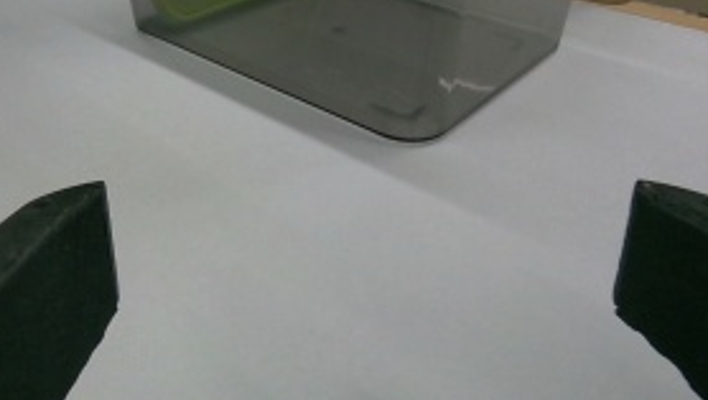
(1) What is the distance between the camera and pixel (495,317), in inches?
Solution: 6.8 inches
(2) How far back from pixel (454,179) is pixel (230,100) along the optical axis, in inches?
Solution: 1.8 inches
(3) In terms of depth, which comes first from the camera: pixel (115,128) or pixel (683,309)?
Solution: pixel (683,309)
